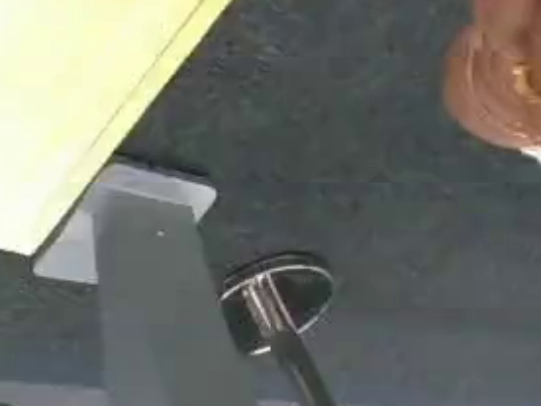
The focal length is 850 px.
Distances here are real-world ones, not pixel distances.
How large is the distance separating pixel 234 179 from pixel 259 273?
34.8cm

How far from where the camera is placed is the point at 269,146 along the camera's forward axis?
5.825 ft

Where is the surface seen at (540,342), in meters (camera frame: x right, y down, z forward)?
(0.875, 0.467, 2.965)

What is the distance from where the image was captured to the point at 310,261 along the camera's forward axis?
2.120 m

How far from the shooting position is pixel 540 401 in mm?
3355

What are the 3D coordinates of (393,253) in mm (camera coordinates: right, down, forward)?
(300, 133, 2233)

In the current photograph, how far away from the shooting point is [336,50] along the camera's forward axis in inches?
65.17

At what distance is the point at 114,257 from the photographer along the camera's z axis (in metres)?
1.520

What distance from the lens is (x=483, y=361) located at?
2.923 m

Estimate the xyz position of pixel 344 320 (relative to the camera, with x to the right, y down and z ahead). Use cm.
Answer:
(19.3, 32.7, 239.2)

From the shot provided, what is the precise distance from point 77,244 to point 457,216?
101.5cm

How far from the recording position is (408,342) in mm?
2624

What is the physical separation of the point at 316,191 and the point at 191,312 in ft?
1.777

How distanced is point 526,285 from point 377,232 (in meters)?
0.714

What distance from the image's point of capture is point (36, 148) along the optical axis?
0.502 metres

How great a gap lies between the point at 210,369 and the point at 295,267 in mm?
699

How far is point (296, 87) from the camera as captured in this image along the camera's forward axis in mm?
1686
